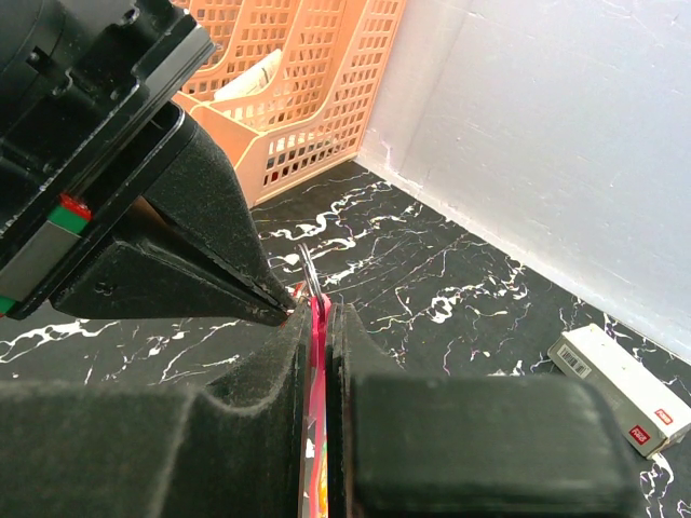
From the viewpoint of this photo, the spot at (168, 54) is 91 mm away.
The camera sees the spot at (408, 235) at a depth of 526 mm.
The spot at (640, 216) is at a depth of 484 mm.
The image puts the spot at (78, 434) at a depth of 31 mm.
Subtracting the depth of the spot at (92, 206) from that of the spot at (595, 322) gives 396 mm.
